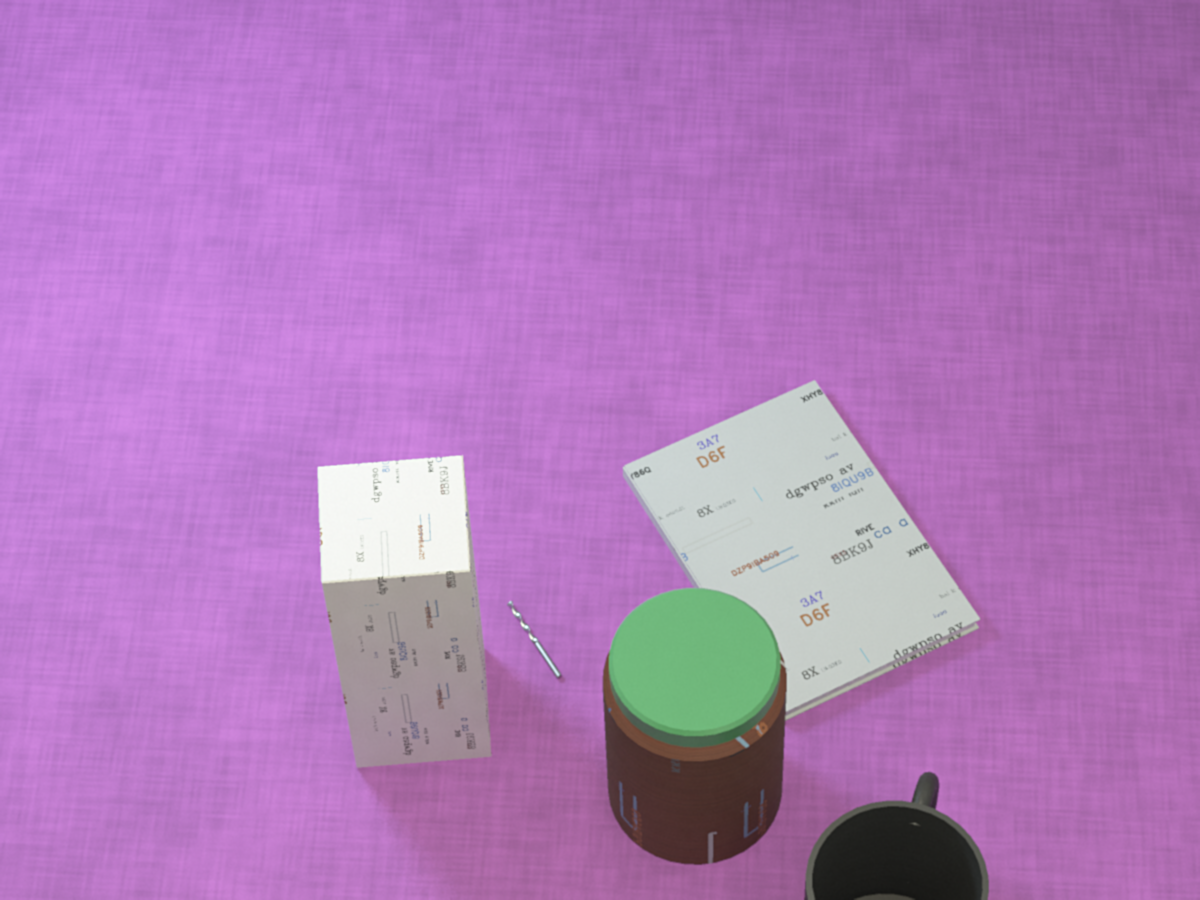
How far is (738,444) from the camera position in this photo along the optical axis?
174.1 cm

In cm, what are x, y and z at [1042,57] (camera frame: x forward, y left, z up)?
(190.4, -26.6, 23.6)

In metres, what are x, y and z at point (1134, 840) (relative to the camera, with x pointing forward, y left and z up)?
(1.610, -0.272, -0.198)

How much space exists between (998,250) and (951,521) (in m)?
0.19

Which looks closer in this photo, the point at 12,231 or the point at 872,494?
the point at 872,494

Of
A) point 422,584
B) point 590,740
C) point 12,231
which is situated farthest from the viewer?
point 12,231

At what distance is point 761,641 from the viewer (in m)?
1.52

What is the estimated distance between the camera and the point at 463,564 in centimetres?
149.7

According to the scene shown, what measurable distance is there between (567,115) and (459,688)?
1.453 ft

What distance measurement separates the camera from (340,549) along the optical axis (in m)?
1.50

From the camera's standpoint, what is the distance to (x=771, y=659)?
1.52m

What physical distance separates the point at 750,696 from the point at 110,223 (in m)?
0.56

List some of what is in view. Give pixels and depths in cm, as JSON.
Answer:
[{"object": "jar", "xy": [694, 726], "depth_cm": 149.9}, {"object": "book", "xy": [803, 543], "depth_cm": 170.4}]

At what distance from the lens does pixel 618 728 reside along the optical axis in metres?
1.53

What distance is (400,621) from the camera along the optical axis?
152.8 centimetres

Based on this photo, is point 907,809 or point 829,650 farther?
point 829,650

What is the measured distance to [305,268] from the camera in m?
1.83

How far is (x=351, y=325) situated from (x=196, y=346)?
8.9 centimetres
